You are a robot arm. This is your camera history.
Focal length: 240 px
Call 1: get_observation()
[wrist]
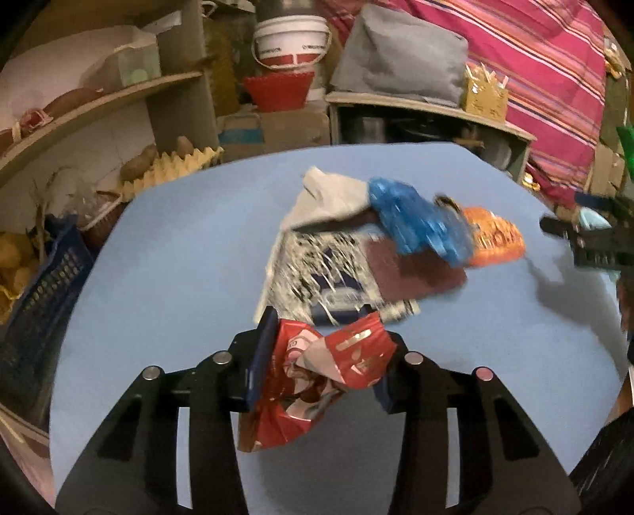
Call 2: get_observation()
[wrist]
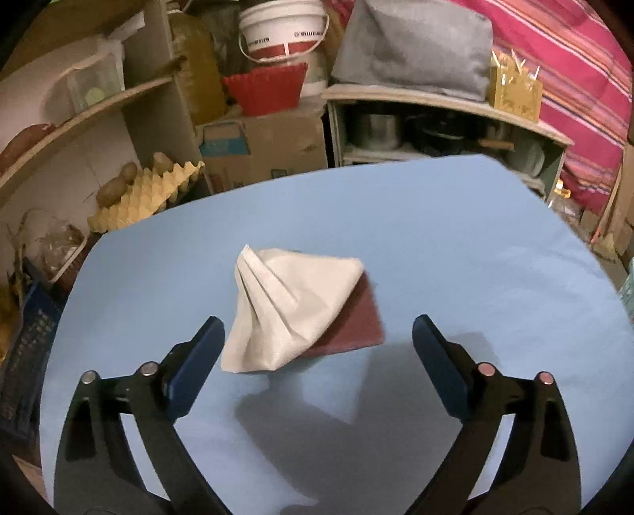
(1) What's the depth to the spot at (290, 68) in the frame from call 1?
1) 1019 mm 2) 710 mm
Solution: 2
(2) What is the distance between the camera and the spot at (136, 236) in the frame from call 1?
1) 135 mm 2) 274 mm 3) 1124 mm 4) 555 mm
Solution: 2
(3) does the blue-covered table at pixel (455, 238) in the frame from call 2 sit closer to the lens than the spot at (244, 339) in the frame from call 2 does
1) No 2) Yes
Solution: 1
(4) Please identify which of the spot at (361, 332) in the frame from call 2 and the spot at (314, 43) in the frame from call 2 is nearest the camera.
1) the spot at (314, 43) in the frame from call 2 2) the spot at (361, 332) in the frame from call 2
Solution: 2
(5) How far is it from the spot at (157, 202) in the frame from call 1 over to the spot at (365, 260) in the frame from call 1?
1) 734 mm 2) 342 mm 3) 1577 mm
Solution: 2
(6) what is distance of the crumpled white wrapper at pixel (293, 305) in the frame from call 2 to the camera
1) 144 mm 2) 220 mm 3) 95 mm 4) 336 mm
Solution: 1
